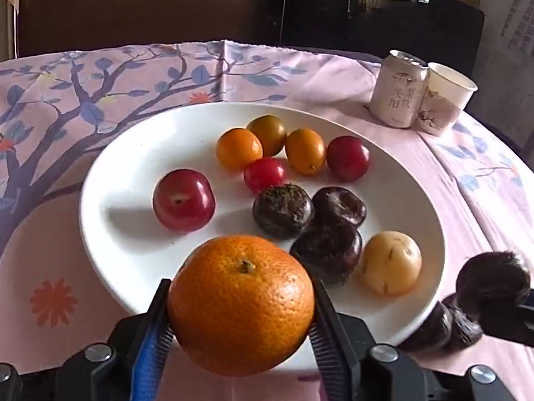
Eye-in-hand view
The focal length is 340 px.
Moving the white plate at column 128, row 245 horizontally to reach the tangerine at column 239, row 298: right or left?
right
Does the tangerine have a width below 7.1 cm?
yes
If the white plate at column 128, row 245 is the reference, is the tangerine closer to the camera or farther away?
closer
